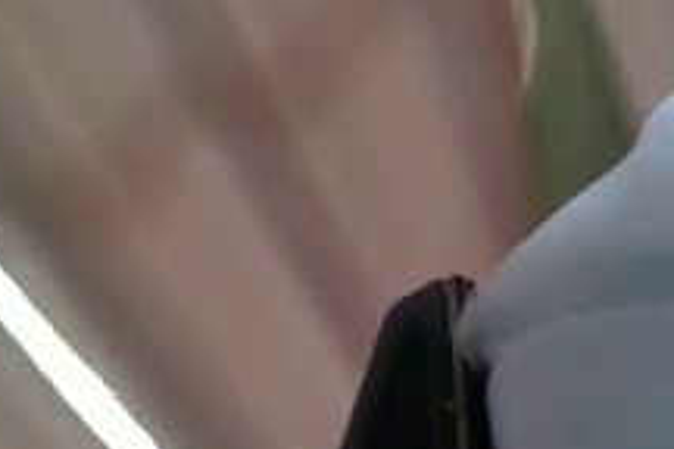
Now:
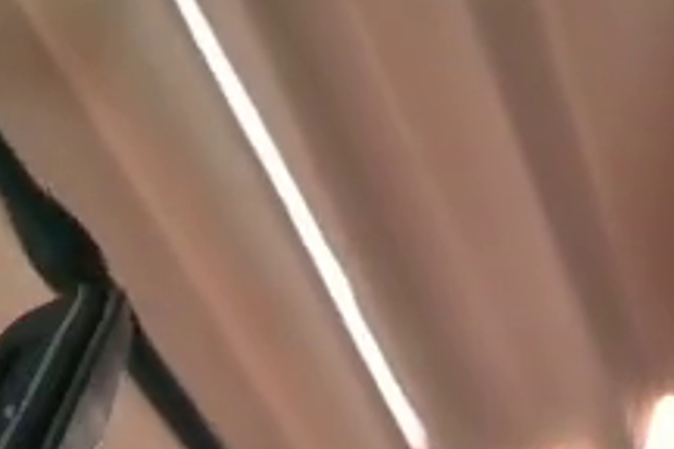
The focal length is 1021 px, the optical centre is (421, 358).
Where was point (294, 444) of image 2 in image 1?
out of view
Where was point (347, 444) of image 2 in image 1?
out of view
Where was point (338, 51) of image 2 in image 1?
[152, 328]
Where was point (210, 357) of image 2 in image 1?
out of view
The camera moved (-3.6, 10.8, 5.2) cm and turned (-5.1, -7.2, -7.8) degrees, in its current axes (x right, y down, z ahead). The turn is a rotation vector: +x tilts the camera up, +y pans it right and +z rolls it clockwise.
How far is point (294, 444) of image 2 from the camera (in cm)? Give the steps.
Same point in image 1: out of view, so can't triangulate
Depth by eye ≈ 97.0 cm
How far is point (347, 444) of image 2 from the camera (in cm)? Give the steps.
Same point in image 1: out of view, so can't triangulate
Depth by eye ≈ 98.6 cm
